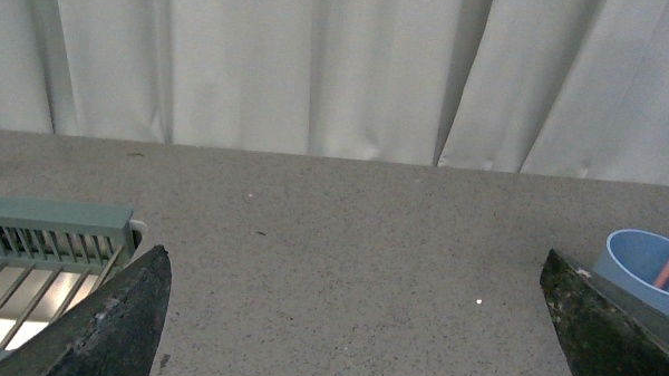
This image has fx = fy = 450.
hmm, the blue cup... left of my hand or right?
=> right
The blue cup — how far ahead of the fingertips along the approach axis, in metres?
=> 0.237 m
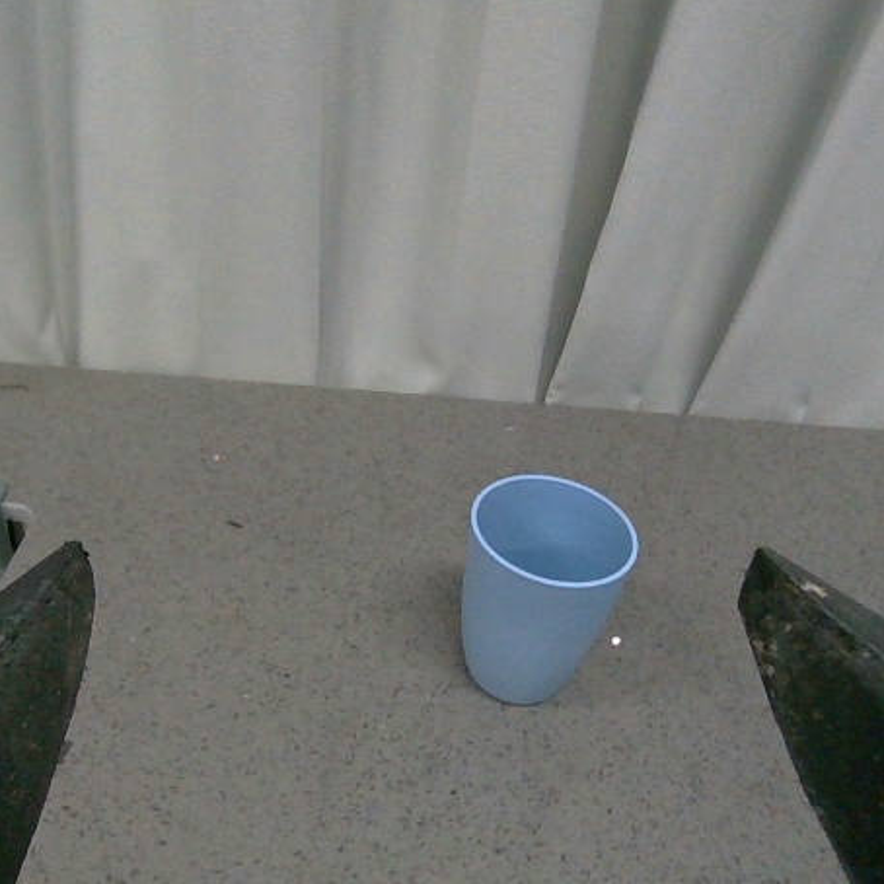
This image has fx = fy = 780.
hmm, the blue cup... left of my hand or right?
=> right
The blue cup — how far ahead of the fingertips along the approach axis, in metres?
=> 0.250 m
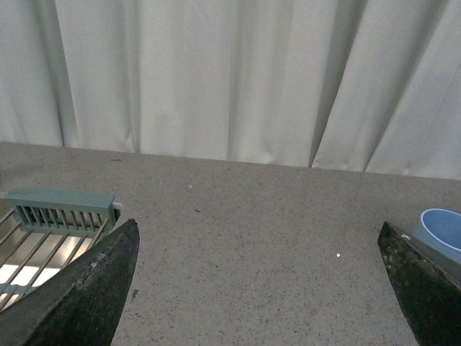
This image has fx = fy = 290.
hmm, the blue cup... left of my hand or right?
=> right
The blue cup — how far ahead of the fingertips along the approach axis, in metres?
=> 0.233 m
